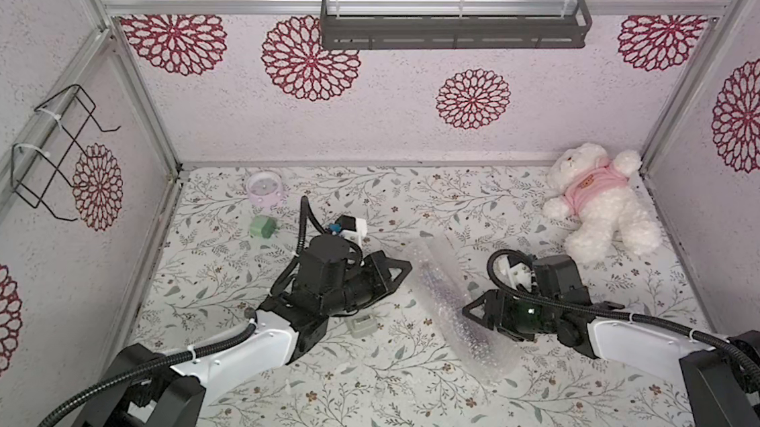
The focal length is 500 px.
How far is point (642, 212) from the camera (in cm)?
98.9
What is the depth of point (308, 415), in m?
0.857
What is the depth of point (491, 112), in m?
1.181
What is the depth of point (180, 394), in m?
0.446
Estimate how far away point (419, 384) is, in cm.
89.2
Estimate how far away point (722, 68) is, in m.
1.017
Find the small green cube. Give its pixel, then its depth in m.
(259, 226), 1.094 m
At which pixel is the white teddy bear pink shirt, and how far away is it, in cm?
(593, 190), 107.0 cm
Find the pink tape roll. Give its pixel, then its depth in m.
(267, 192), 1.151 m
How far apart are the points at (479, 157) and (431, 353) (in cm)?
55.0
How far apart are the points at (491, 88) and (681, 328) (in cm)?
71.4
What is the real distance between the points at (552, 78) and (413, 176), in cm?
38.5
